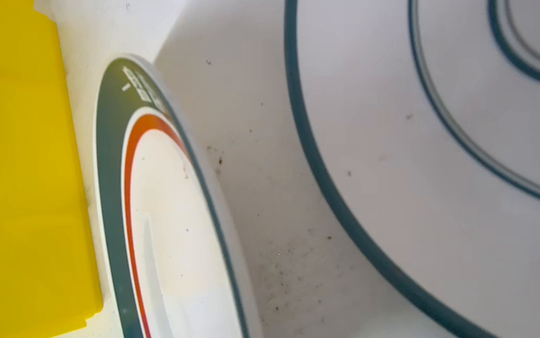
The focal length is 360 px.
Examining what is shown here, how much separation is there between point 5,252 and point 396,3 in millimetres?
224

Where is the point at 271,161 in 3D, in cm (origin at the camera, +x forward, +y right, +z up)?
(14.6, 0.0, 0.2)

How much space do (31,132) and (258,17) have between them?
0.175 metres

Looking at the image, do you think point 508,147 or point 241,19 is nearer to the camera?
point 508,147

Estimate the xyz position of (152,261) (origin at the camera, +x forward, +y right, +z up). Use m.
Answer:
(0.186, -0.063, -0.047)

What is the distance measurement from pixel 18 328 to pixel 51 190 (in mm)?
82

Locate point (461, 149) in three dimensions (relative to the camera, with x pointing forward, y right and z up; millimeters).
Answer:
(101, 53, 4)

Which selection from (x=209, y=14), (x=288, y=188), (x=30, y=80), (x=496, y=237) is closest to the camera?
(x=496, y=237)

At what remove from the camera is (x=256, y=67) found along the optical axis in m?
0.153

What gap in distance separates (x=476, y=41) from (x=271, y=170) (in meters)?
0.078

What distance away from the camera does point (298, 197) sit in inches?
5.40

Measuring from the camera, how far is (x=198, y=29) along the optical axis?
17.7 cm

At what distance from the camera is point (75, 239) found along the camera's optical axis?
0.761 feet

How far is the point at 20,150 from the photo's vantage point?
0.224 meters

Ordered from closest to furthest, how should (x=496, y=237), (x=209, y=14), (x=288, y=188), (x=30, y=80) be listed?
(x=496, y=237) < (x=288, y=188) < (x=209, y=14) < (x=30, y=80)

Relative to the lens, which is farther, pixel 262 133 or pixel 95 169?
pixel 95 169

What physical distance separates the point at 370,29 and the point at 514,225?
0.226 ft

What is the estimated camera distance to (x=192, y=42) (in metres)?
0.181

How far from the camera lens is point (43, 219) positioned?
220mm

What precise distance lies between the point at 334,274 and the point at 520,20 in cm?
8.5

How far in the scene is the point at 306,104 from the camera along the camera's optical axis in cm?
11.6

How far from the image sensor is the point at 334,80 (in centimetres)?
12.0

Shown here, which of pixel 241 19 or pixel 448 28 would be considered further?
pixel 241 19
